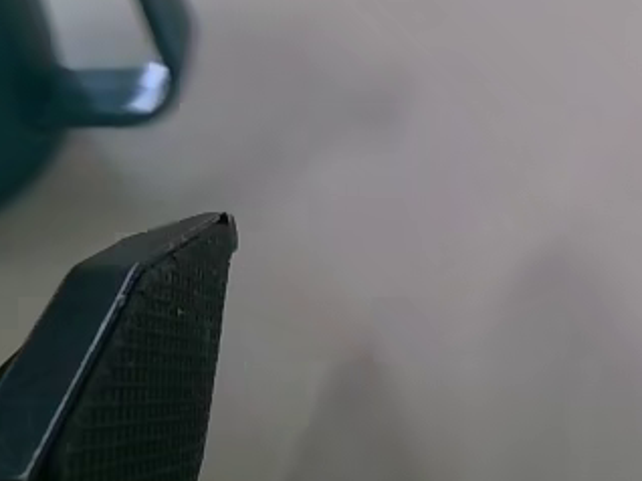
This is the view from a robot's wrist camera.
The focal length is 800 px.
From where this photo was taken, how far away is point <291, 176>, in cm? Leave out the unit.
16.3
From where this photo was taken, how far away is point <560, 326>, in cm? Leave out the unit.
13.6
From where this photo was taken, how far away is point <219, 277>, in cm? Leave out the unit.
9.8
From where this photo was taken, how far away is point <523, 324>, in cm? Leave out the unit.
13.7
